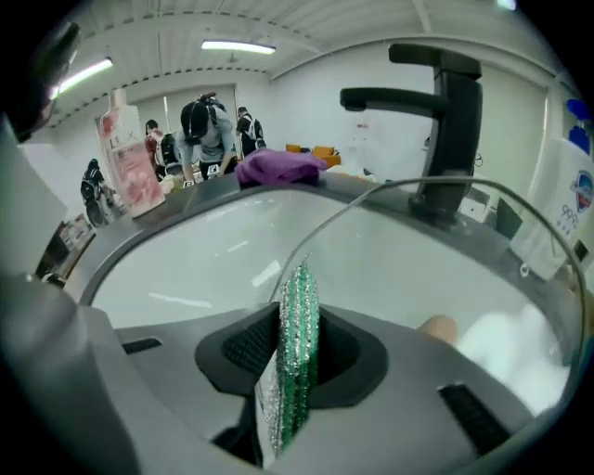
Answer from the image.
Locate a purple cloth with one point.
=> <278, 169>
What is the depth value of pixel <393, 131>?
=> 5.3 ft
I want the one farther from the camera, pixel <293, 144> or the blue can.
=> Can't see any blue can
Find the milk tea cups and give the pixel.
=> Not visible
